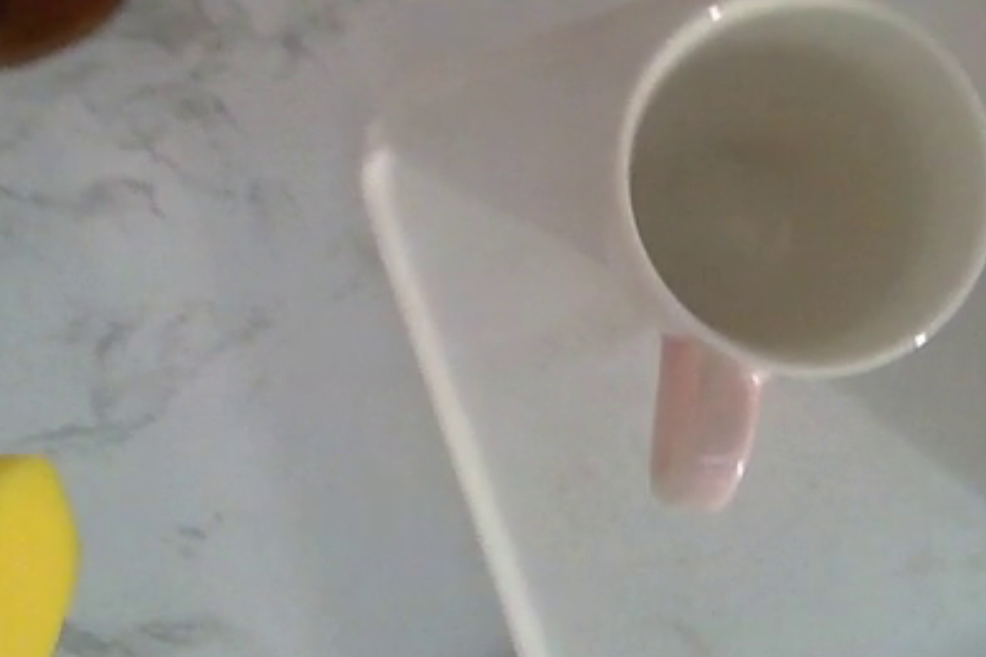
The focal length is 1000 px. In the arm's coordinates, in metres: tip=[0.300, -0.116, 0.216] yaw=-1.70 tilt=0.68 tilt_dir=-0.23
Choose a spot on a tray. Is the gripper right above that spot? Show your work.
Tray: pixel (493, 437)
Where the gripper would land: (515, 416)
Gap right in the picture ≈ -0.007 m
Gap up in the picture ≈ -0.006 m
Picture right, in the arm's axes = (cos(yaw), sin(yaw)) = (cos(-1.70), sin(-1.70)) = (-0.129, -0.992)
Picture up, in the arm's axes = (-sin(yaw), cos(yaw)) = (0.992, -0.129)
Move = gap right × picture right + gap up × picture up = -0.007 × (-0.129, -0.992) + (-0.006) × (0.992, -0.129) = (-0.005, 0.008) m
New position = tip + move = (0.300, -0.116) + (-0.005, 0.008) = (0.295, -0.108) m
Distance to move = √((-0.005)² + 0.008²) = 0.009 m
Lined up (within 0.02 m)? 0.009 < 0.02, so yes
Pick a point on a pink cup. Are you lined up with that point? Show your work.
Pink cup: pixel (814, 178)
Where the gripper would land: (515, 416)
Gap right in the picture ≈ 0.081 m
Gap up in the picture ≈ 0.068 m
Picture right, in the arm's axes = (cos(yaw), sin(yaw)) = (cos(-1.70), sin(-1.70)) = (-0.129, -0.992)
Picture up, in the arm's axes = (-sin(yaw), cos(yaw)) = (0.992, -0.129)
Move = gap right × picture right + gap up × picture up = 0.081 × (-0.129, -0.992) + 0.068 × (0.992, -0.129) = (0.057, -0.089) m
New position = tip + move = (0.300, -0.116) + (0.057, -0.089) = (0.357, -0.205) m
Distance to move = √(0.057² + (-0.089)²) = 0.106 m
Lined up (within 0.02 m)? 0.106 ≥ 0.02, so no
